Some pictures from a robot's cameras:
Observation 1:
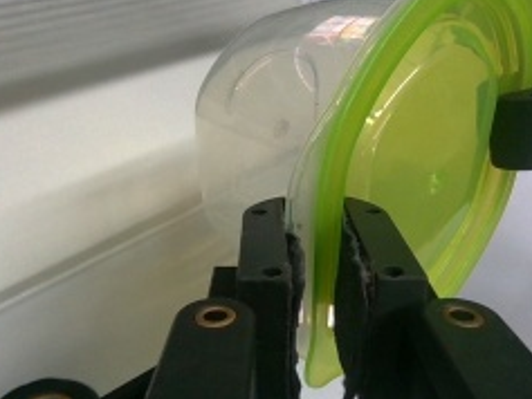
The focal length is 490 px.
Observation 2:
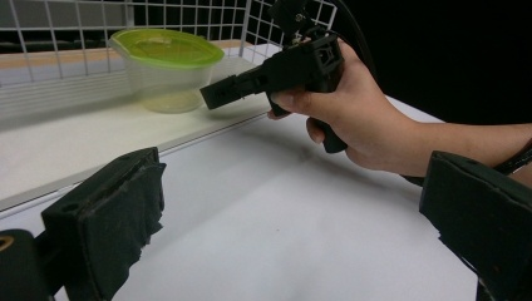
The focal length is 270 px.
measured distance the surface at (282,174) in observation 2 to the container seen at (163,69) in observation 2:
15.2 cm
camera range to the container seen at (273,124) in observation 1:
13.5 cm
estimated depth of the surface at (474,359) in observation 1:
6.0 cm
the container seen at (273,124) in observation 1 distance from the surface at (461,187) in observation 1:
6.4 cm
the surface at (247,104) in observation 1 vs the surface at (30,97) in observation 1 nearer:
The surface at (247,104) in observation 1
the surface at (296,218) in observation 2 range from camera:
23.2 cm
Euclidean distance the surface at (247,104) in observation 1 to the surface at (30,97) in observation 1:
13.0 cm
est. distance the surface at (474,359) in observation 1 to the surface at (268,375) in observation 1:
3.2 cm
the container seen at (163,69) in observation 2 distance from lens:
25.4 cm
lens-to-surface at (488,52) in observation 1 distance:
13.5 cm
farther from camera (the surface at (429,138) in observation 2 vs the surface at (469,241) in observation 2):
The surface at (429,138) in observation 2
